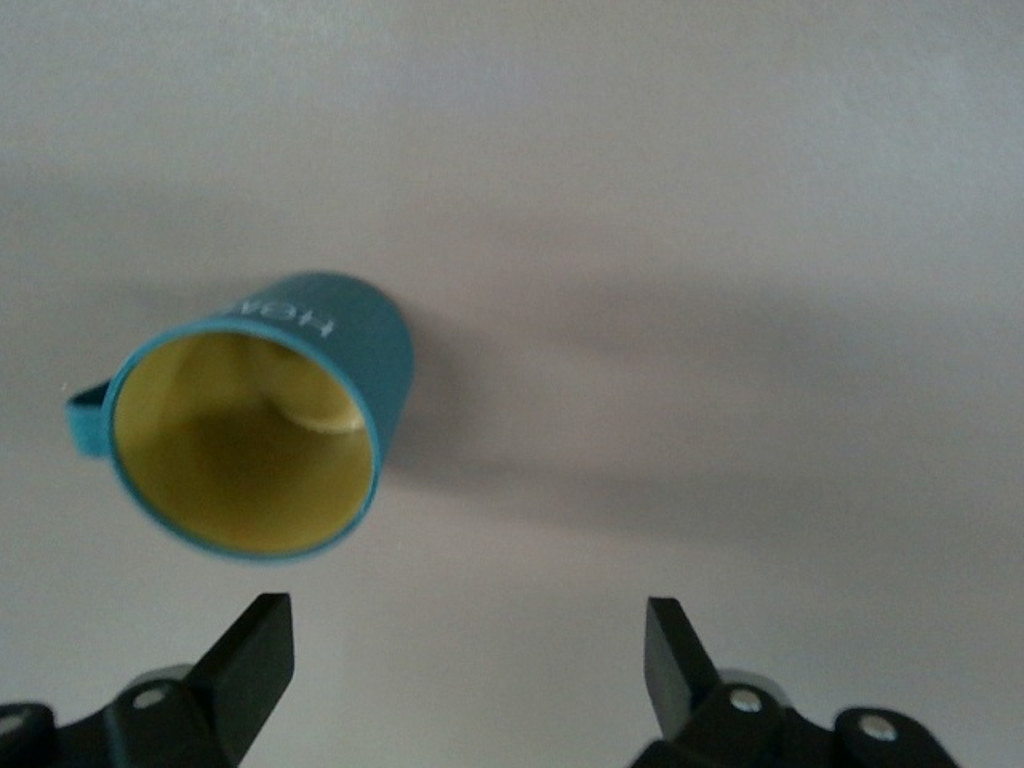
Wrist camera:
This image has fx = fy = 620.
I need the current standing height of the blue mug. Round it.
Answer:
9 cm
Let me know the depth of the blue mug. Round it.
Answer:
27 cm
